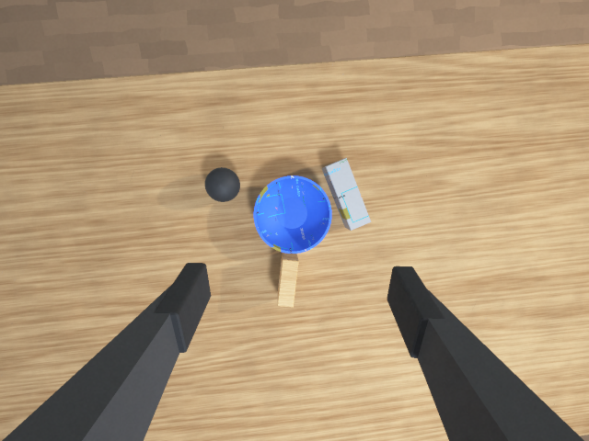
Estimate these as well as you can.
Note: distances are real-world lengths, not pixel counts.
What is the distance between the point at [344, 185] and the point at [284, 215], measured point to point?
88mm
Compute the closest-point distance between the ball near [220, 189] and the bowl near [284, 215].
27mm
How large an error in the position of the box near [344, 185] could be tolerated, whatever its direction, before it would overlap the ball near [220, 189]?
107mm
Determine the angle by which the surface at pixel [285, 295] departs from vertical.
90°
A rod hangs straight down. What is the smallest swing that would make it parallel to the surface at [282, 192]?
49°
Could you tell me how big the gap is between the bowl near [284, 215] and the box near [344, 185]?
12mm
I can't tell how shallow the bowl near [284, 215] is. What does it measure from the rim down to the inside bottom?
31mm
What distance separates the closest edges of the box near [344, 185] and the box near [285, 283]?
75mm
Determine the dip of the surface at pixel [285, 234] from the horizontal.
40°
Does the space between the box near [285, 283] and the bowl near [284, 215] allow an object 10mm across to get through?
no
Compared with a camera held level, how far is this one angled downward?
83°
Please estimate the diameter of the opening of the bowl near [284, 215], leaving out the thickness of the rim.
90mm
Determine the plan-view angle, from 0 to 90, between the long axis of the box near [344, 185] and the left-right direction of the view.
67°
